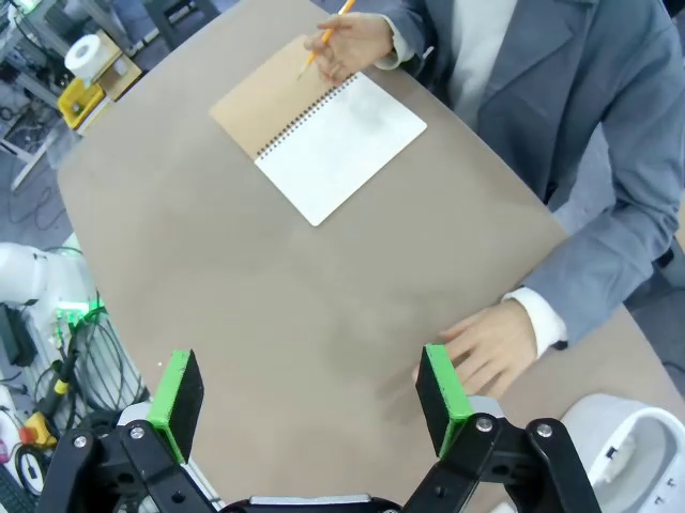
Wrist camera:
- Depth reading at the open spiral notebook at (321, 129)? Report lengths in inches. Leave out the unit.
= 20.8
- Which of the point at (275, 302) or the point at (217, 57) is the shorter distance from the camera?
= point at (275, 302)
- Tell me the distance from the viewpoint to the point at (598, 66). Report lengths in inches. Leave out the unit.
= 12.3
- What's the camera depth reading for the point at (203, 424)? Report lengths in inches. Leave out the unit.
= 19.0
- Tell me the distance from the viewpoint to the point at (186, 120). Report lengths in inches. Leave out the unit.
= 22.9
